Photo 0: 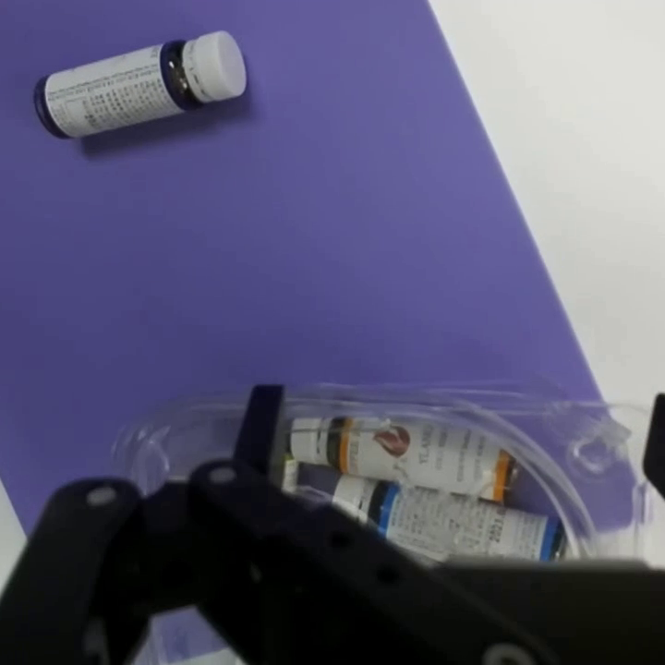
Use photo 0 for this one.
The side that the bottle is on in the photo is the left.
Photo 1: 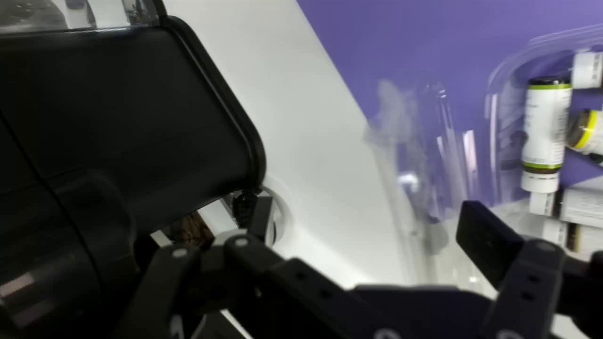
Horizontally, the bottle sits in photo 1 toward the right.
